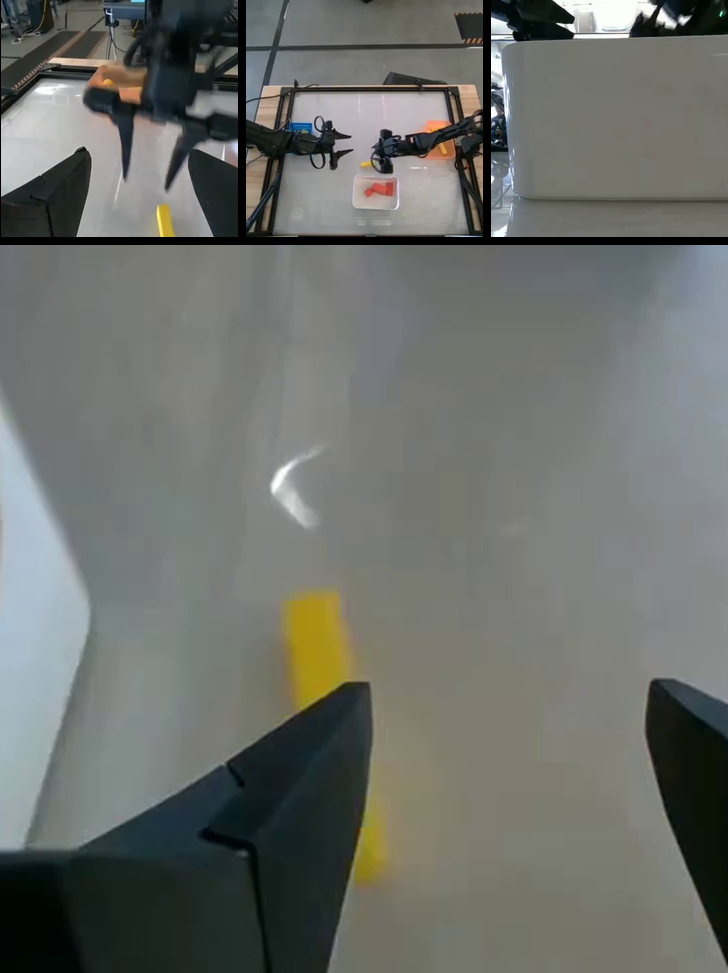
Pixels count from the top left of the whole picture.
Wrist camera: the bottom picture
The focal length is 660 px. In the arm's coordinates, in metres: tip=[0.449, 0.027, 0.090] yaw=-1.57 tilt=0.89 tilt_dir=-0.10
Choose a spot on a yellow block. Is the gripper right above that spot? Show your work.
Yellow block: at (316, 652)
Going straight down, the gripper lands at: (464, 823)
Gap right in the picture ≈ -0.043 m
Gap up in the picture ≈ 0.038 m
Picture right, in the arm's axes = (cos(yaw), sin(yaw)) = (cos(-1.57), sin(-1.57)) = (0.001, -1.000)
Picture up, in the arm's axes = (-sin(yaw), cos(yaw)) = (1.000, 0.001)
Move = gap right × picture right + gap up × picture up = -0.043 × (0.001, -1.000) + 0.038 × (1.000, 0.001) = (0.038, 0.043) m
Goal = tip + move = (0.449, 0.027) + (0.038, 0.043) = (0.487, 0.070) m
Distance to move = √(0.038² + 0.043²) = 0.057 m
Lined up (within 0.02 m)? 0.057 ≥ 0.02, so no
